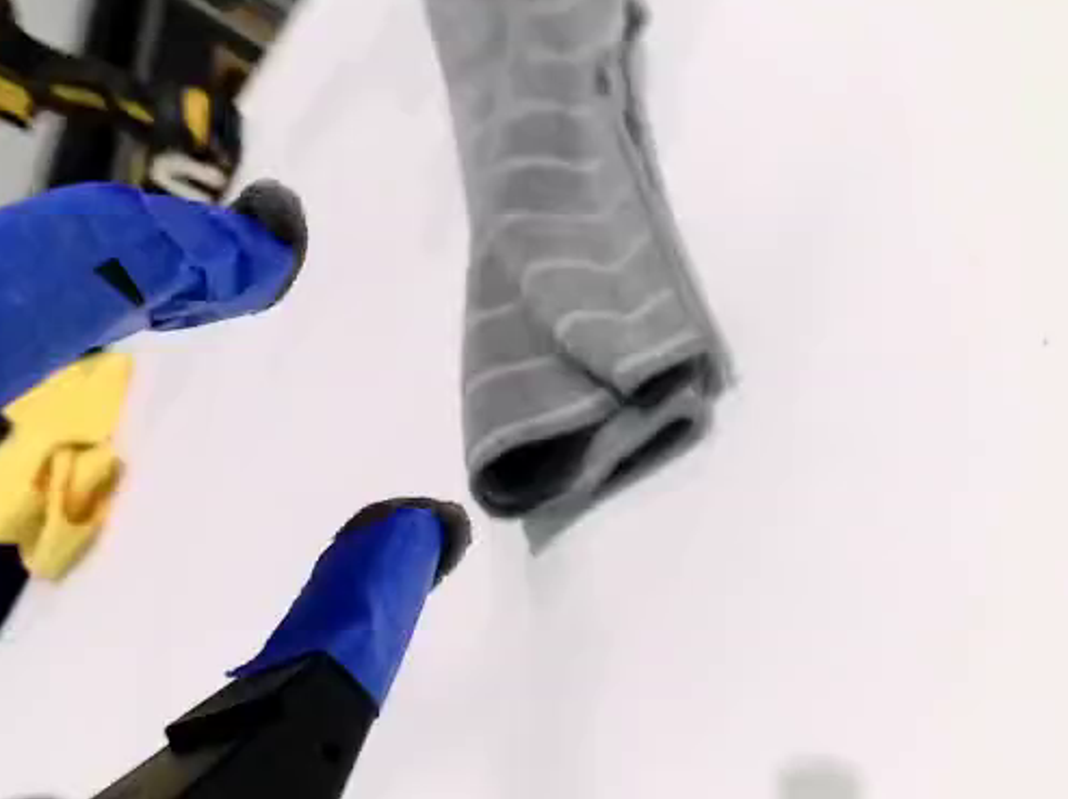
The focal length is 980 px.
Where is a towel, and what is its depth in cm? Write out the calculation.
Location: (46, 486)
Opposite edges: (13, 544), (112, 354)
Size in pixels = √((112 - 13)² + (544 - 354)²) = 214 px
True size ≈ 11.2 cm
Distance = focal length × true size / size in pixels = 980 × 11.2 / 214 = 51.3 cm
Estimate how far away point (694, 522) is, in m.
0.240
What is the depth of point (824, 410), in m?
0.223
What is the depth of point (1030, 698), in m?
0.175
